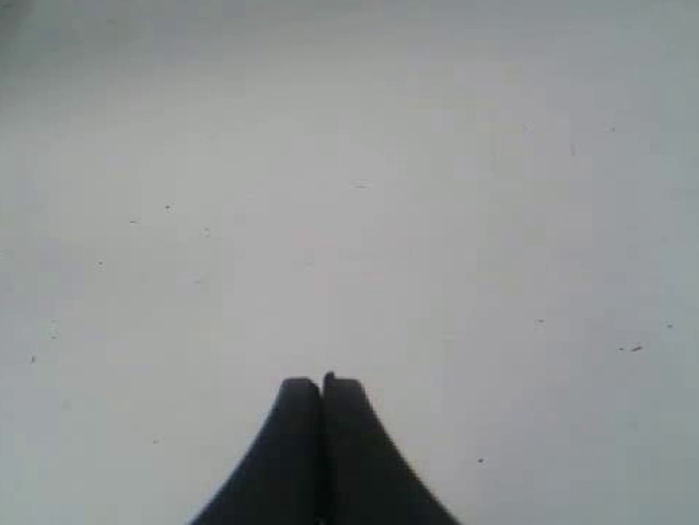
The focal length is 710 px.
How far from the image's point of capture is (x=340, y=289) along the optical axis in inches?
12.50

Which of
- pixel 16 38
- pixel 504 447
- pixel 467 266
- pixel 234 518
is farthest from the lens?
pixel 16 38

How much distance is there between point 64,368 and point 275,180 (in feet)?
0.479

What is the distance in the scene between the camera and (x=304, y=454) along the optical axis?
0.091 meters

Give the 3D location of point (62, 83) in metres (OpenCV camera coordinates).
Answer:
(-0.193, -0.120, 0.468)

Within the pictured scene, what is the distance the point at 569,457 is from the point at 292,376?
10.5 cm

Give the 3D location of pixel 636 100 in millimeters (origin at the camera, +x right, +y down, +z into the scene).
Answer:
(164, -93, 418)

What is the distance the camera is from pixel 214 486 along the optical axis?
0.826 ft

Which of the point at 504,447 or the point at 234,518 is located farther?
the point at 504,447

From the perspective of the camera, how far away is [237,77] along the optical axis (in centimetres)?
46.2

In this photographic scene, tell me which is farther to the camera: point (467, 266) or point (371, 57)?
point (371, 57)

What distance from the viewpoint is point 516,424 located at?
0.265 meters

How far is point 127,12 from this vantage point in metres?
0.545

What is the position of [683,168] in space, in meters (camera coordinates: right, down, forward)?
(0.168, -0.048, 0.370)

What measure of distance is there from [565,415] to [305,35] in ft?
1.108

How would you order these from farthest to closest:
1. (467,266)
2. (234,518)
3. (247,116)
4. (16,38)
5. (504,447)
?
(16,38)
(247,116)
(467,266)
(504,447)
(234,518)

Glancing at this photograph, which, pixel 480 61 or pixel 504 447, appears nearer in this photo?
pixel 504 447

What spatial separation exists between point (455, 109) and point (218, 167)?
14.3 centimetres

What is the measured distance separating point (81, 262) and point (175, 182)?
7.0 cm

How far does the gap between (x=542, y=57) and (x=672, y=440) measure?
0.279 m

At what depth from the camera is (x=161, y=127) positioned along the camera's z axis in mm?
423

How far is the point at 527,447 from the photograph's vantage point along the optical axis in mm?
258

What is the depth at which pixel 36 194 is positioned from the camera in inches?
14.94
